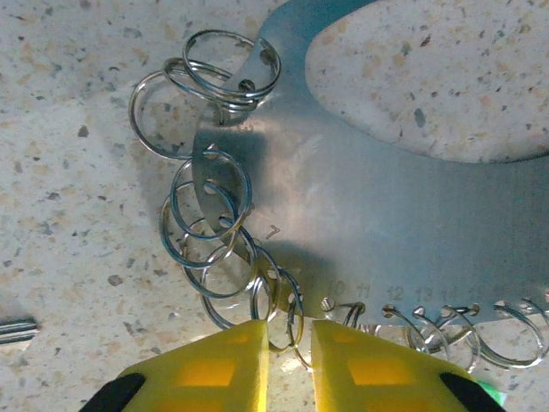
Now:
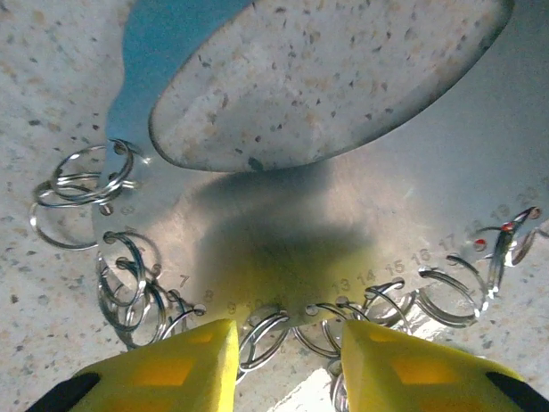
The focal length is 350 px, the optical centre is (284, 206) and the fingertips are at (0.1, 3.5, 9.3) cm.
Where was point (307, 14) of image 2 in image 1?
[530, 4]
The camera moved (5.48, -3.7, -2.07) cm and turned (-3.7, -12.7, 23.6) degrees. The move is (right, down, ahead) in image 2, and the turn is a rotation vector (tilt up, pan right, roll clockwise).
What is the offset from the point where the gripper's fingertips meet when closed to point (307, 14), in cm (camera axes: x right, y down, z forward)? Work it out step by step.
In image 1: (530, 4)
Lens distortion: small
Corrected for the turn = (530, 4) rotated by (3.7, 12.7, -23.6) degrees = (543, -189)
Shift in x = 543 - 307 = 236 px
Pixels from centre = 543 - 284 = 259 px
Depth = (focal length * move right - pixels from centre * move ahead) / shift = (350 * 5.48 - 259 * (-2.07)) / 236 = (1918 - (-536.13)) / 236 = 2454.13 / 236 = 10.4 cm
Right of the camera = (x - centre x) * depth / focal length = (307 - 284) * 10.4 / 350 = 0.7 cm
Down from the camera = (y - centre y) * depth / focal length = (14 - 206) * 10.4 / 350 = -5.7 cm
From the fingertips = (right, down, depth) - fingertips = (0.7, -5.7, 10.4) - (0.1, 3.5, 9.3) = (0.6, -9.2, 1.1) cm
Would closing now pinch that exact spot? no
